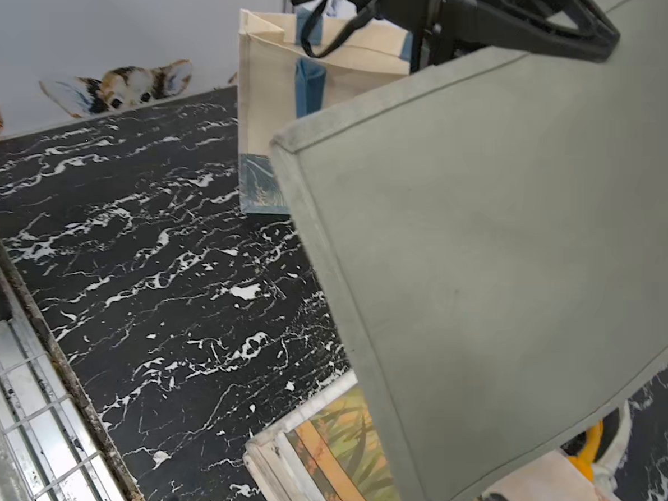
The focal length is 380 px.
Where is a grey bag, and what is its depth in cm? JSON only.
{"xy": [497, 195], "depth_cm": 20.4}
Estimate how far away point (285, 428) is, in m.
0.40
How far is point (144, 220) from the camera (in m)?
0.57
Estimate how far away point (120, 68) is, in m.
0.74
